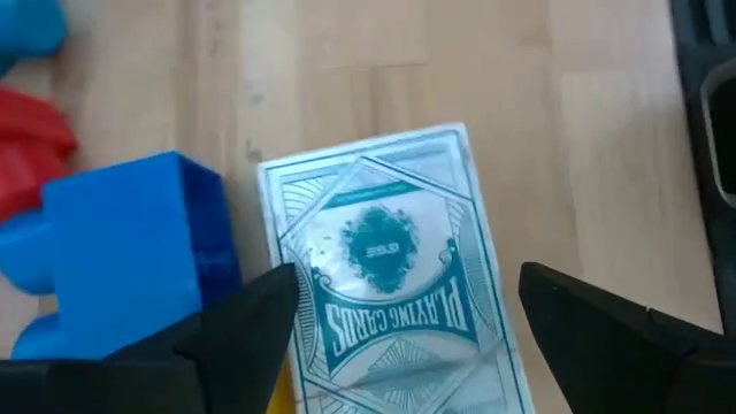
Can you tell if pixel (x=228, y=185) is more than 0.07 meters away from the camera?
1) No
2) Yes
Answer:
2) Yes
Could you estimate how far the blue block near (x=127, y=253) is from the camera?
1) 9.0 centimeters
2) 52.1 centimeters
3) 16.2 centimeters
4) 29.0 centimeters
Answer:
1) 9.0 centimeters
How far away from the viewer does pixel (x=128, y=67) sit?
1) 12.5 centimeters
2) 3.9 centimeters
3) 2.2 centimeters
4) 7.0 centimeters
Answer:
1) 12.5 centimeters
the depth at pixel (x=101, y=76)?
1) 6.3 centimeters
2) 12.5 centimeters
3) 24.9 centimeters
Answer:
2) 12.5 centimeters
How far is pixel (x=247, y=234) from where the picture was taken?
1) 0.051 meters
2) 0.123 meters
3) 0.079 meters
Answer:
2) 0.123 meters
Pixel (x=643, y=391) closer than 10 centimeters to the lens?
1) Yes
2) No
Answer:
1) Yes
